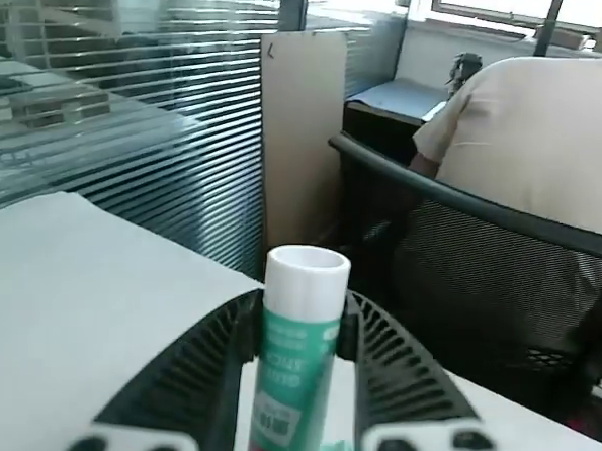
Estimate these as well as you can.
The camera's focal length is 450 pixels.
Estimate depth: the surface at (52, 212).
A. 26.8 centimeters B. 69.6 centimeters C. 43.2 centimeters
B
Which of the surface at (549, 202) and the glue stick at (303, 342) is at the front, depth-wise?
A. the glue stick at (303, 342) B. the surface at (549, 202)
A
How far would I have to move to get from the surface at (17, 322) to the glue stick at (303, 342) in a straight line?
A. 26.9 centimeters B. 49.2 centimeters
B
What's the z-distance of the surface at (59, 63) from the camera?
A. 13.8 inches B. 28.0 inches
B
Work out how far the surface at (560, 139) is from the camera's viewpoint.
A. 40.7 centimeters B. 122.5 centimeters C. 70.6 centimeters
C
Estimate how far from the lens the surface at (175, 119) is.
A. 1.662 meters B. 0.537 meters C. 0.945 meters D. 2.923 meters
C
